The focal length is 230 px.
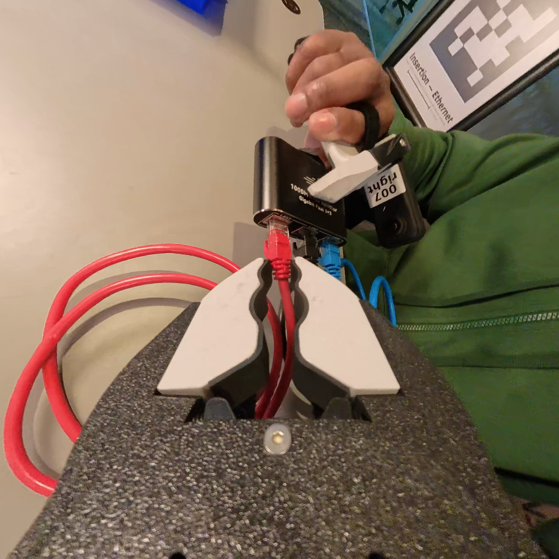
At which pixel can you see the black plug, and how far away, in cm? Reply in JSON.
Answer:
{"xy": [305, 237], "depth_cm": 15.3}

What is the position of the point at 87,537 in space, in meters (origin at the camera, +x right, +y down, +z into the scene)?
(-0.031, 0.042, 0.038)

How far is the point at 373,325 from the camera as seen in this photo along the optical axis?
8.3 centimetres

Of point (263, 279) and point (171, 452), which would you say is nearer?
point (171, 452)

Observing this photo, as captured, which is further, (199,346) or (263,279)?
(263,279)

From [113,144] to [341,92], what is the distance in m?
0.17

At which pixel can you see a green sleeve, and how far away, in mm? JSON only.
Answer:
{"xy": [483, 242], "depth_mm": 303}

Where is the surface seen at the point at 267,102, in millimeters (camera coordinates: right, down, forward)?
(-14, -208, 276)

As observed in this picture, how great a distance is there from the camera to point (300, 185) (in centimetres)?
14.7

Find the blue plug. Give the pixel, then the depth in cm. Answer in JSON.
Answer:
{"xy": [331, 254], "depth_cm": 16.3}

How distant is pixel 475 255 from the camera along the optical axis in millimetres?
303

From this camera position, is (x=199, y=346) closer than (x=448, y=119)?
Yes

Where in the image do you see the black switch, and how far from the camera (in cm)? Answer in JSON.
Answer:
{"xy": [290, 193], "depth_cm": 14.0}

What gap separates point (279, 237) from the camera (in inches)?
5.26

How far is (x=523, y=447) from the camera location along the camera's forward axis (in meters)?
0.23

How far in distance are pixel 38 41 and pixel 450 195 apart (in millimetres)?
497

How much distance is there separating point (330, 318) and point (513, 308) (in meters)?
0.30

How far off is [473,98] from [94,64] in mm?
611

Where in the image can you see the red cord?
(286, 305)

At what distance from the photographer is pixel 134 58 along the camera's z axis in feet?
0.69

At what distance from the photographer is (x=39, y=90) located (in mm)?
168

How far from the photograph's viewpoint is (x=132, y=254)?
143 mm

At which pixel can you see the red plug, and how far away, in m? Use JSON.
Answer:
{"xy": [278, 242], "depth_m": 0.132}
